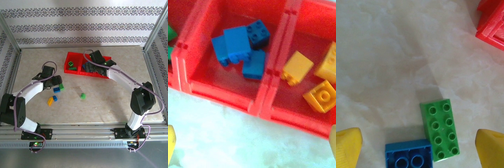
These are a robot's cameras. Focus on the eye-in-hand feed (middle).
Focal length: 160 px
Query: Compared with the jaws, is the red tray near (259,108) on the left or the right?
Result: right
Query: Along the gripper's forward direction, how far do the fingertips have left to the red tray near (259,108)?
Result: 0.103 metres
